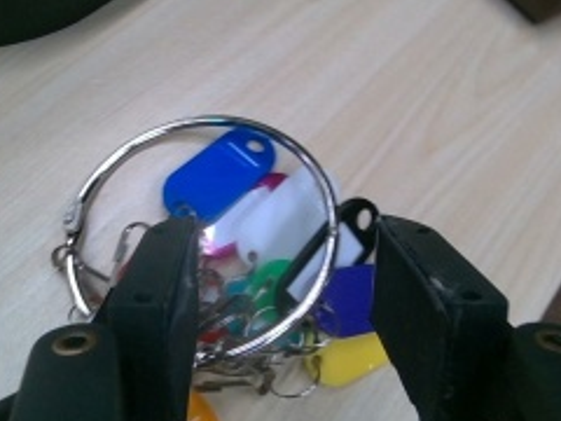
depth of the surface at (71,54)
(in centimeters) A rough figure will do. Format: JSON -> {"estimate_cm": 18}
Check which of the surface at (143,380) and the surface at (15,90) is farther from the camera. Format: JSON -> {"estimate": "surface at (15,90)"}
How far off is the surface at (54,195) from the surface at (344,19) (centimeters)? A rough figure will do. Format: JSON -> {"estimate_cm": 14}
